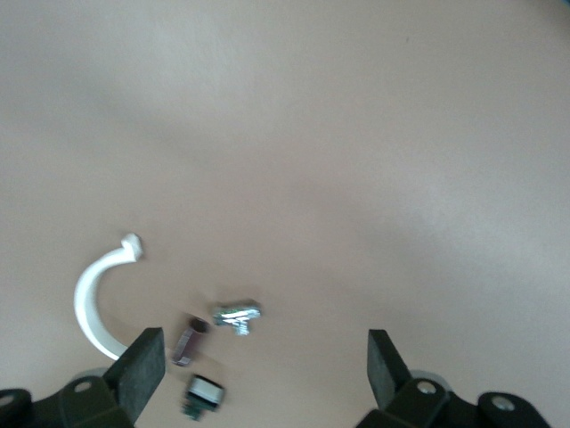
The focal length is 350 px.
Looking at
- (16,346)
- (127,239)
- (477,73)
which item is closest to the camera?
(477,73)

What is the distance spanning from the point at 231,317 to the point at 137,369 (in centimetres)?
33.5

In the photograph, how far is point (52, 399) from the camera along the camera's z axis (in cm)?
10.9

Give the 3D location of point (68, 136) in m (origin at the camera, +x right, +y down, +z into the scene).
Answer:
(-0.268, -0.099, 0.417)

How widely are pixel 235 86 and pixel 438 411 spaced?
38.0cm

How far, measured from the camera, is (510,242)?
0.434 meters

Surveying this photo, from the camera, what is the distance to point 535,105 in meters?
0.395

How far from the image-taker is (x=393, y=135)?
407 millimetres

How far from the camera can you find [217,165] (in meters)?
0.421

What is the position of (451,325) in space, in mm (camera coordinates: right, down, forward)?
(221, 146, 463)

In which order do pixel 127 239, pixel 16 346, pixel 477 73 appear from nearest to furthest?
1. pixel 477 73
2. pixel 127 239
3. pixel 16 346

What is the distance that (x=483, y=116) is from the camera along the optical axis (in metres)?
0.399

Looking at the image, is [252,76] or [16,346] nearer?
[252,76]

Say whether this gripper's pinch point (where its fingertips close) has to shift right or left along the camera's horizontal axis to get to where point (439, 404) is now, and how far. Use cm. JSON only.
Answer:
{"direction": "right", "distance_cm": 5.4}

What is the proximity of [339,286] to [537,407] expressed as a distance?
34.1cm

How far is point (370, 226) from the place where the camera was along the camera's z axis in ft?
1.423

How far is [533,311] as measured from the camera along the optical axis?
1.494ft

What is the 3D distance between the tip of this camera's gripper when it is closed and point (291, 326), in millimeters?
318

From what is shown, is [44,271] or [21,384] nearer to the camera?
[44,271]

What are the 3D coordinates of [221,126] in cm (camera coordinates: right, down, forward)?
(-7.9, -10.9, 41.0)

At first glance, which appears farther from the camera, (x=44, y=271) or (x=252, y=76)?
(x=44, y=271)

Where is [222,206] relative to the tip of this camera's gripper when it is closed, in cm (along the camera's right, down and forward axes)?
(-7.2, -7.7, 26.8)

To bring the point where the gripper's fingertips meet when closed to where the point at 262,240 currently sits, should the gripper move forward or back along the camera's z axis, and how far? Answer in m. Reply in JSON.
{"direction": "forward", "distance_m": 0.278}

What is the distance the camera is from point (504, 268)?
0.442 meters

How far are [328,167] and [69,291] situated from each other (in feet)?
1.265

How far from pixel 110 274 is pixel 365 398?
0.396 metres

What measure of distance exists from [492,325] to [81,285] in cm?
54.8
